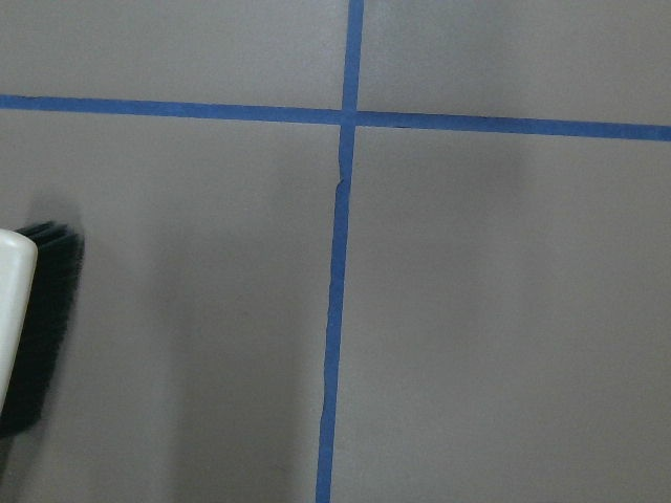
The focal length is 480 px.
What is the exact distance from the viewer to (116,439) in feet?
1.12

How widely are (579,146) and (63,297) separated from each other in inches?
14.25

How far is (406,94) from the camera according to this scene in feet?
1.06

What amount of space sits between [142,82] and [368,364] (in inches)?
9.81

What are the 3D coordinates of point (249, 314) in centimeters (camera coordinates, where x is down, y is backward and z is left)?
(4.5, -33.4, 6.0)

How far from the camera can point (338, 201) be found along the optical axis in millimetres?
328

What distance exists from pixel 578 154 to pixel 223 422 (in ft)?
0.98

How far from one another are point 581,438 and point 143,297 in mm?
311

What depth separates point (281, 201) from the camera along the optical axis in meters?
0.33

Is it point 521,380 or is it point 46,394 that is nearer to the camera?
point 521,380

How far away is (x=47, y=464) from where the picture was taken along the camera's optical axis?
34.4cm

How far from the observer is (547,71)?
0.32 meters

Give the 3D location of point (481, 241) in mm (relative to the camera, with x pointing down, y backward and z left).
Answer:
(-6, -322, -96)

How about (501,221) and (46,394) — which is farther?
(46,394)

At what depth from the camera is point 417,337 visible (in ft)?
1.07

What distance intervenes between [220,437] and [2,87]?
0.957 ft

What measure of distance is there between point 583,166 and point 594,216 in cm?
3.4

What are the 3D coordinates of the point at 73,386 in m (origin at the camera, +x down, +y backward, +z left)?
(0.096, -0.342, 0.186)

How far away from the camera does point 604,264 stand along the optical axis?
12.51 inches

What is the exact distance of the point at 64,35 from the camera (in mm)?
339
